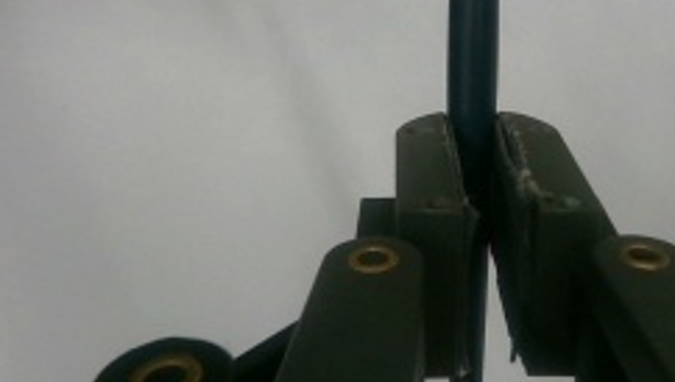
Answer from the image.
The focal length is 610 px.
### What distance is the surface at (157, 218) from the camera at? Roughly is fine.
Roughly 20 cm.

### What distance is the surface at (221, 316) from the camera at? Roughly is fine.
Roughly 18 cm.

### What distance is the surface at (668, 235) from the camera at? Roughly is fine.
Roughly 17 cm.

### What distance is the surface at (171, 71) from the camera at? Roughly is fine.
Roughly 22 cm.

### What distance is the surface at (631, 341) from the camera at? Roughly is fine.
Roughly 6 cm.

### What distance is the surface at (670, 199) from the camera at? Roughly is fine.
Roughly 17 cm.

